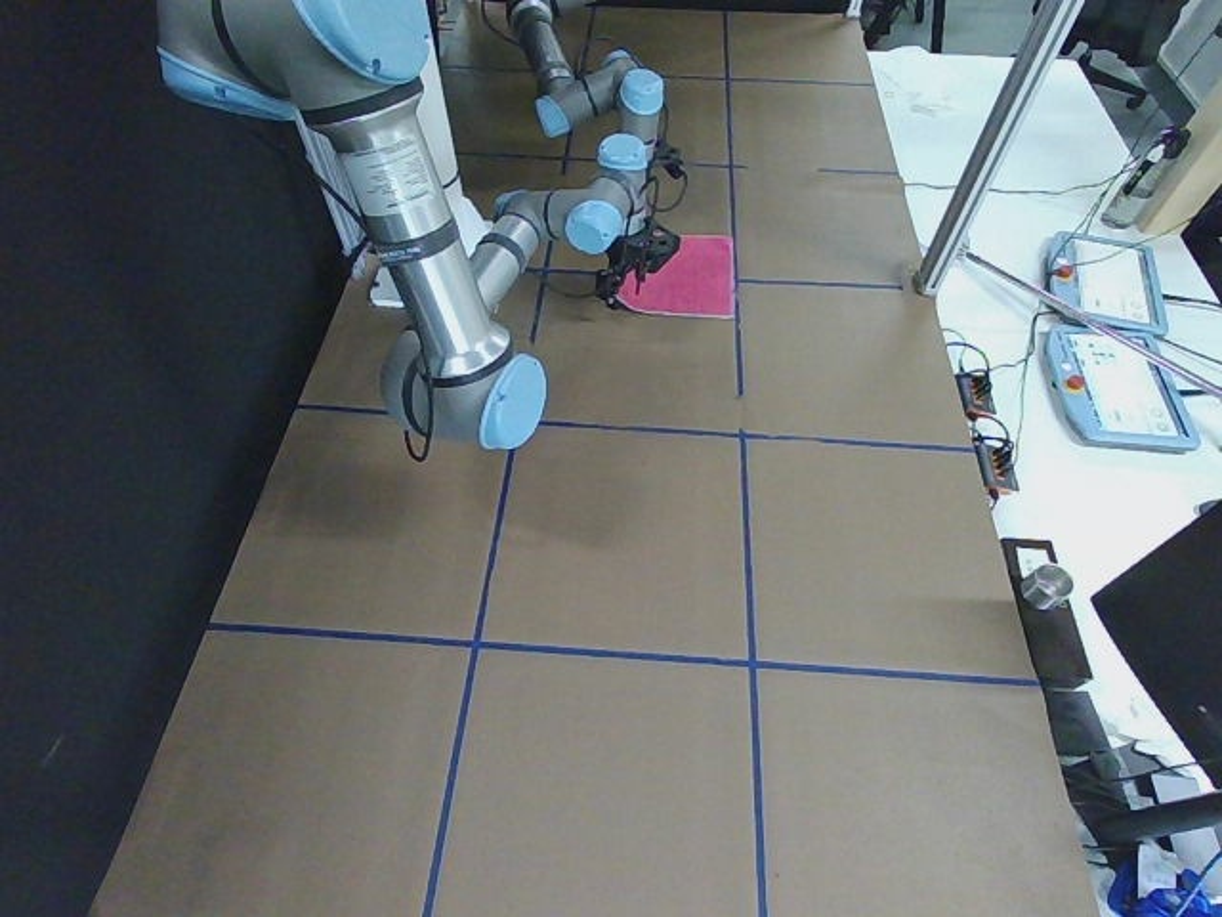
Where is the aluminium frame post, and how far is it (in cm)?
(1041, 69), 104.9 cm
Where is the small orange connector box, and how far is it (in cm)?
(974, 386), 138.0 cm
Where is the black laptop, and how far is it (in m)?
(1165, 614), 0.880 m
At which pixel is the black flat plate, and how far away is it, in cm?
(1054, 637), 106.6 cm
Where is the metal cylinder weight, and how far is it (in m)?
(1045, 587), 1.076 m
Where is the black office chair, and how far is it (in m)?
(1135, 31), 2.971 m
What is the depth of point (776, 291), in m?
1.447
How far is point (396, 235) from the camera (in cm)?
70.7
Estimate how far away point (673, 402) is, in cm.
127.7
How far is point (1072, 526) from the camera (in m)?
1.251
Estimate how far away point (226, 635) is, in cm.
102.6
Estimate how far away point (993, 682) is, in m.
0.985
